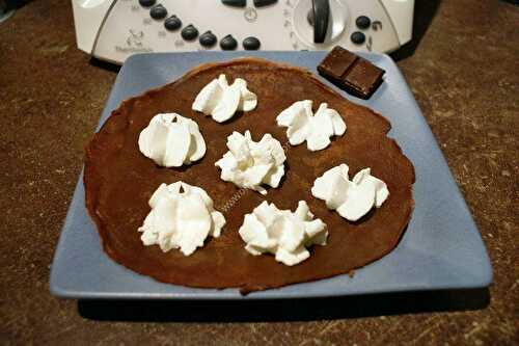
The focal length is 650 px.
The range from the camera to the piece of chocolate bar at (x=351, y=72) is 523 mm.
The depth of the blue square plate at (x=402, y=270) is 409 mm.
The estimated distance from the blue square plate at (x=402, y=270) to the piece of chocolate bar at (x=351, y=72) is 183 mm.
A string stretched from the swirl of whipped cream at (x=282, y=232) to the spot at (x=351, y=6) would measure 231 mm.
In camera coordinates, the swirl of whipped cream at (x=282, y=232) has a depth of 420 mm.
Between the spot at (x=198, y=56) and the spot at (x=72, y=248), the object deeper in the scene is the spot at (x=198, y=56).
